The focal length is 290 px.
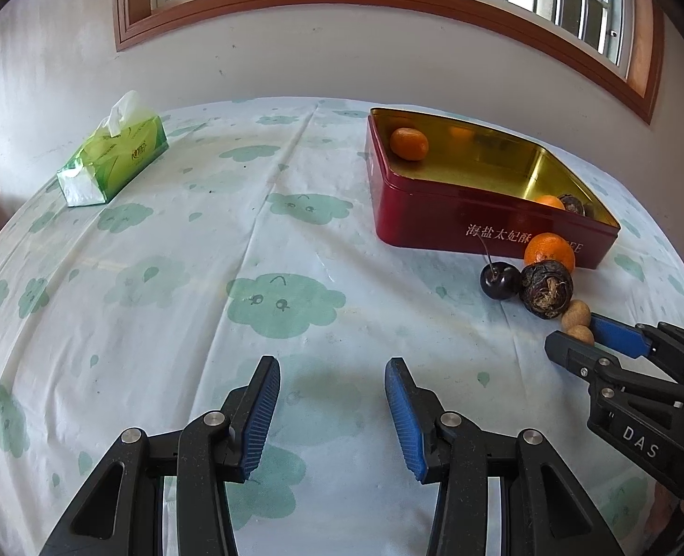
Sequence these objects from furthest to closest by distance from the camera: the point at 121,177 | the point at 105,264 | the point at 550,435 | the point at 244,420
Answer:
the point at 121,177 → the point at 105,264 → the point at 550,435 → the point at 244,420

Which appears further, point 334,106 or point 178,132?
point 334,106

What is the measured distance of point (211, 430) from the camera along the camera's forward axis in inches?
2.63

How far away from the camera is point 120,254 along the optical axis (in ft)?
0.58

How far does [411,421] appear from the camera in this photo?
0.258 feet

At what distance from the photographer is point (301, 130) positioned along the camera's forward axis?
34.1cm

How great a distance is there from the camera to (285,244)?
18.7 centimetres

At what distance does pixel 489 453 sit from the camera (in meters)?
0.06

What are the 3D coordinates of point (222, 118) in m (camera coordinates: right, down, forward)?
(-0.194, -0.265, 0.393)

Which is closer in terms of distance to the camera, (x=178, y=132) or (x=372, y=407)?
(x=372, y=407)

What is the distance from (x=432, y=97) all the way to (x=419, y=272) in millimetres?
567

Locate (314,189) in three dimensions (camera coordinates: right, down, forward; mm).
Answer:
(-23, -76, 238)

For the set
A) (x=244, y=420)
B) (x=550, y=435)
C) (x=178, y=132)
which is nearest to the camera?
(x=244, y=420)

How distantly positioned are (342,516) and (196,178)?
296 mm

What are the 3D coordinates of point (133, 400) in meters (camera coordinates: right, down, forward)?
(-0.105, 0.062, 0.108)

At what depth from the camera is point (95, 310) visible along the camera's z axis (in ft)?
0.46

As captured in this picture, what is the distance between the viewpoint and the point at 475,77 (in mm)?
484

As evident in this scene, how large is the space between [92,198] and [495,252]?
0.40m

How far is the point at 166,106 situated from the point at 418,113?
0.69 m

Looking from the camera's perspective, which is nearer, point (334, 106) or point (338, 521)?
point (338, 521)

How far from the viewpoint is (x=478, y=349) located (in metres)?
0.14

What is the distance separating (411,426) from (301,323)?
8.6 cm

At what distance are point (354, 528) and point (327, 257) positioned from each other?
150mm
